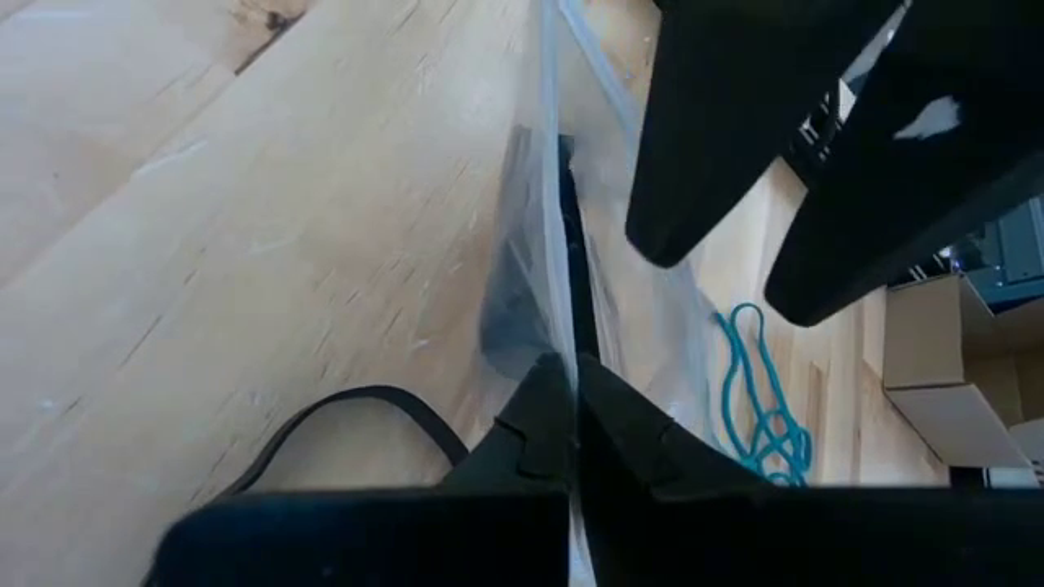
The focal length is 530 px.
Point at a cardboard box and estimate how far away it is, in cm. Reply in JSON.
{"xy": [958, 349], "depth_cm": 36.4}
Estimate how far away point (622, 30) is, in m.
0.300
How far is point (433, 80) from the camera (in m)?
0.210
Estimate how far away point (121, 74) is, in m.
0.145
